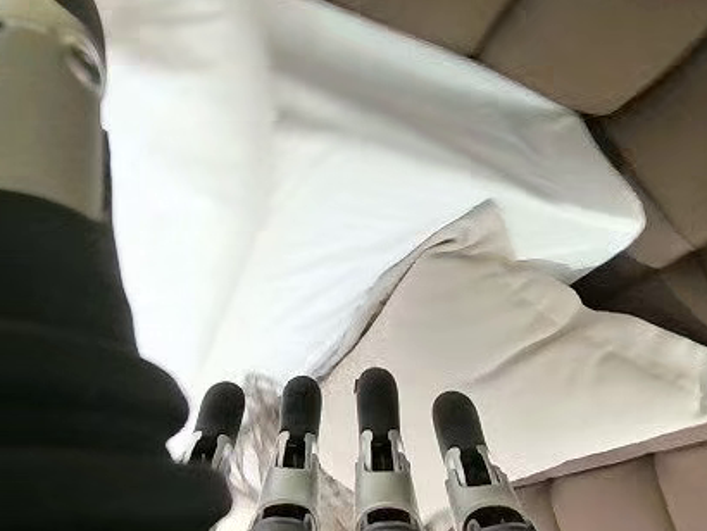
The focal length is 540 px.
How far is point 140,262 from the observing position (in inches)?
21.53

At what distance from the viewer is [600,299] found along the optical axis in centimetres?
72.5

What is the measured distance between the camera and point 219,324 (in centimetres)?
66.0

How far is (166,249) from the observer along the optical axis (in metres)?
0.536

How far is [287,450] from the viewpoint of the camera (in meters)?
0.116
